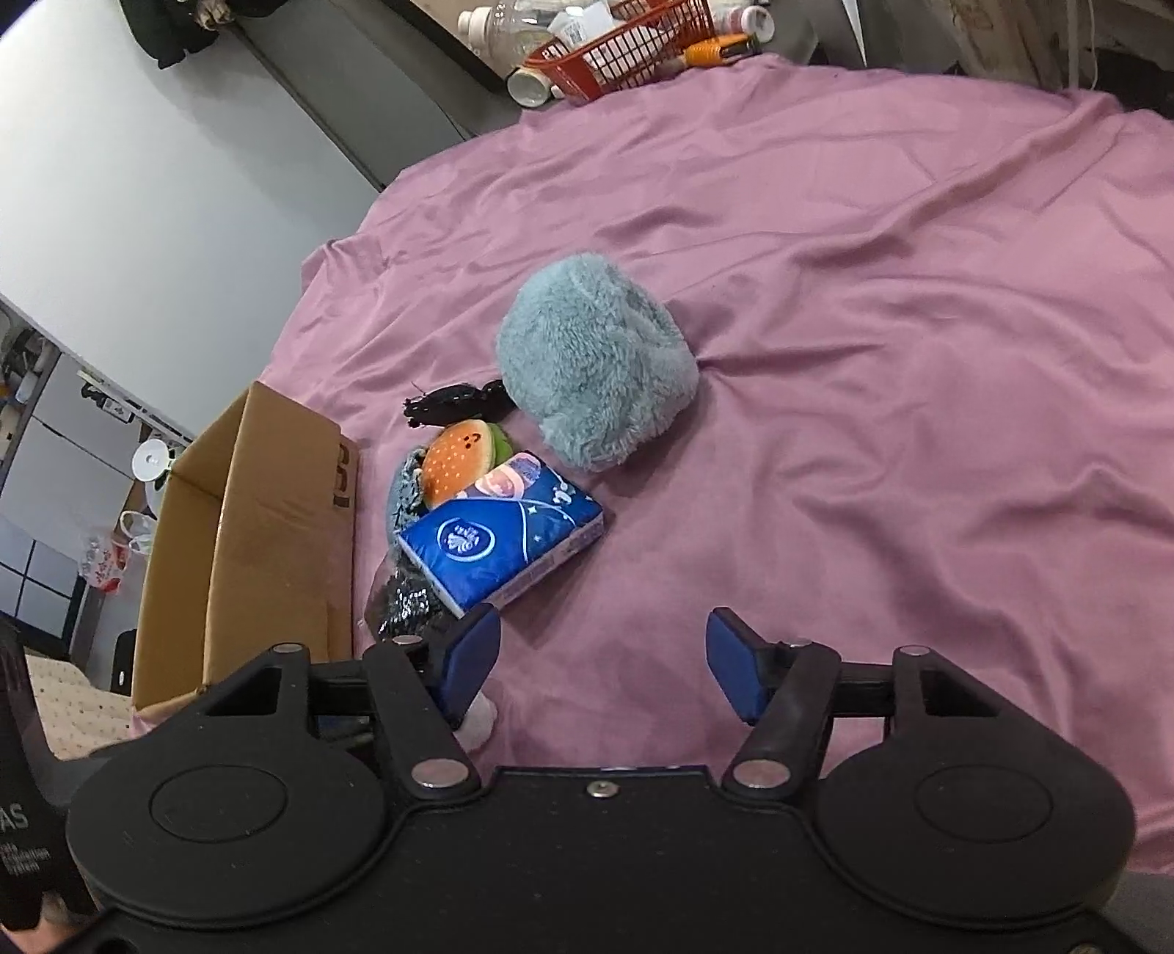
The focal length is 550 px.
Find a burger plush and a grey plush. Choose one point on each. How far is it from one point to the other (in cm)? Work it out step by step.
Burger plush: at (467, 448), depth ≈ 25.8 cm
Grey plush: at (593, 359), depth ≈ 19.3 cm
Offset in the image plane ≈ 6.8 cm
Depth offset = 25.8 - 19.3 = 6.5 cm
Total distance = √(offset in the image plane² + depth offset²) = √(6.8² + 6.5²) = 9.4 cm
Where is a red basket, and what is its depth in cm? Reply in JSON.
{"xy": [621, 61], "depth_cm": 43.1}
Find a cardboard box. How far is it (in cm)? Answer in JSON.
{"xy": [254, 538], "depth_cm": 25.2}
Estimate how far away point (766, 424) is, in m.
0.211
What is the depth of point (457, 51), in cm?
55.2
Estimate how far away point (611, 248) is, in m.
0.315
